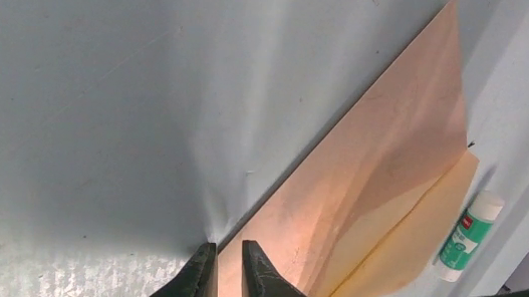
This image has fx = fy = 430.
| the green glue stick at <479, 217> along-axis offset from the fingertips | 101 mm |
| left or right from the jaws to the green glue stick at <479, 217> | right |
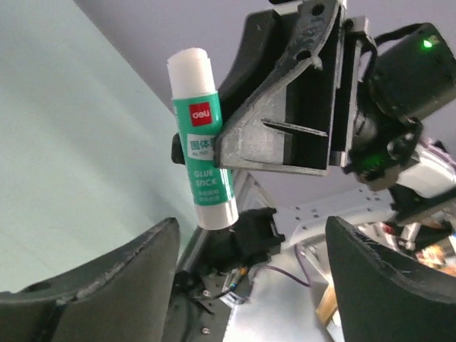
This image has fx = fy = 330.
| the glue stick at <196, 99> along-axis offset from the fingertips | 28 mm |
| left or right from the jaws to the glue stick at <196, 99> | left |
